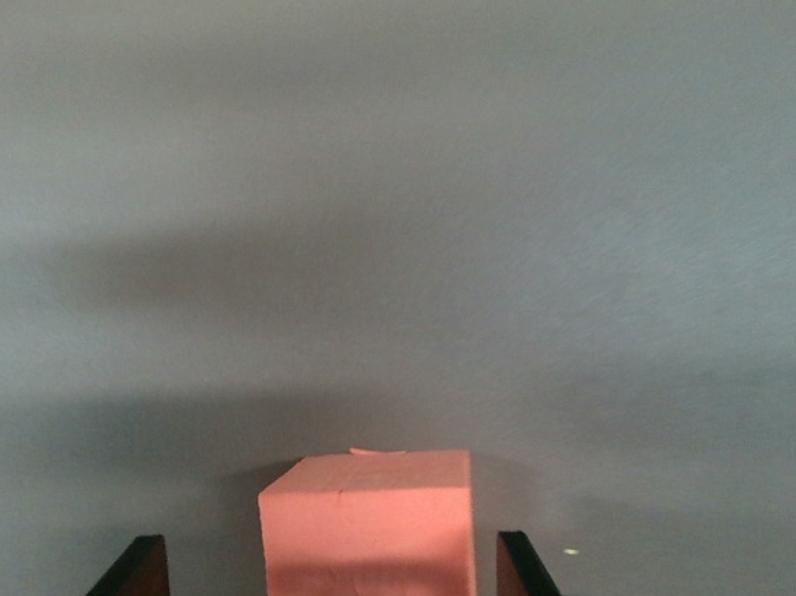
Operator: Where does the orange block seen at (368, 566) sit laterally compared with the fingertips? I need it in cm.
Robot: Should be 1.0 cm right.
